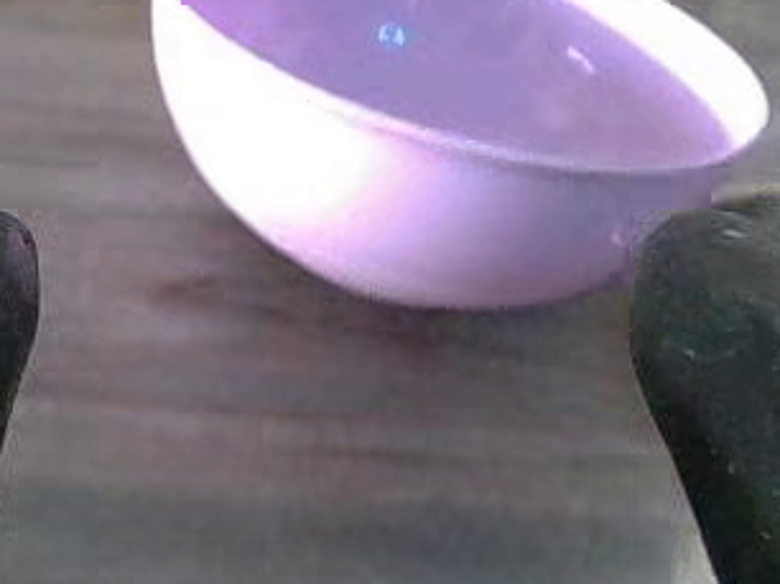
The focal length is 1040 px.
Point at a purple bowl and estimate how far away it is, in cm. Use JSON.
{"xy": [439, 93], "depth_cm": 28.0}
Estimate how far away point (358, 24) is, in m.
0.282
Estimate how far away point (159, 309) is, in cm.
22.1
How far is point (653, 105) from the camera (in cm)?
25.2
